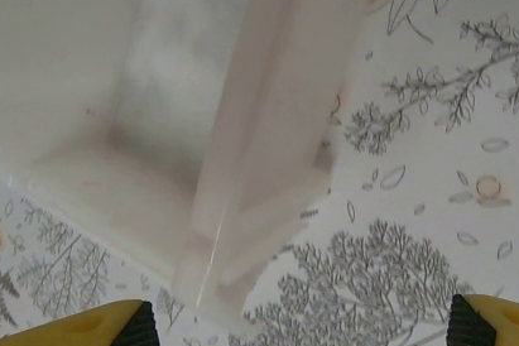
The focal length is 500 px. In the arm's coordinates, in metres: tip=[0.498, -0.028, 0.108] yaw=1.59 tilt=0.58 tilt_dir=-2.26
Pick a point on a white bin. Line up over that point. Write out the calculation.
White bin: pixel (54, 19)
Spot straight below the gripper: (415, 214)
Gap right in the picture ≈ -0.122 m
Gap up in the picture ≈ 0.072 m
Picture right, in the arm's axes = (cos(yaw), sin(yaw)) = (cos(1.59), sin(1.59)) = (-0.019, 1.000)
Picture up, in the arm's axes = (-sin(yaw), cos(yaw)) = (-1.000, -0.019)
Move = gap right × picture right + gap up × picture up = -0.122 × (-0.019, 1.000) + 0.072 × (-1.000, -0.019) = (-0.070, -0.123) m
Goal = tip + move = (0.498, -0.028) + (-0.070, -0.123) = (0.428, -0.151) m
Distance to move = √((-0.070)² + (-0.123)²) = 0.142 m
Already lined up (within 0.02 m)? 0.142 ≥ 0.02, so no
